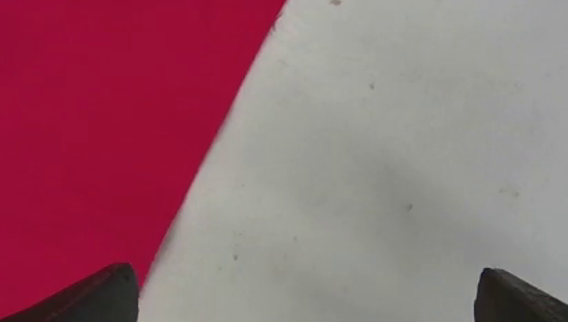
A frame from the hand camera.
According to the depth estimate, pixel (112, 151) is 11.1 inches from the camera.
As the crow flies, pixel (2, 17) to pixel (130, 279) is 6.9 inches.
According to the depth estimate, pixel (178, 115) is 11.1 inches from the camera.
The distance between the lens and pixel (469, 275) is 12.2 inches.
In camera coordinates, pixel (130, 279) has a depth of 5.7 inches.
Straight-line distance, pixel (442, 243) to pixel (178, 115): 5.8 inches.
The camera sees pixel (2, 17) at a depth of 10.6 inches.
